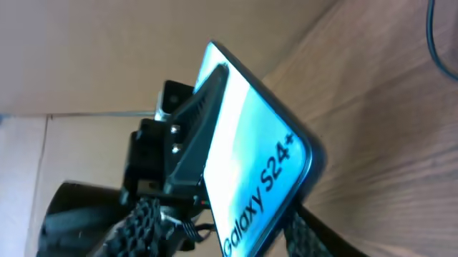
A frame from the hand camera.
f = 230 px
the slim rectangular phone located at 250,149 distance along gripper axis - 21mm
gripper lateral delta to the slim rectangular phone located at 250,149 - right: 11mm
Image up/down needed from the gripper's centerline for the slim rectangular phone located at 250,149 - up
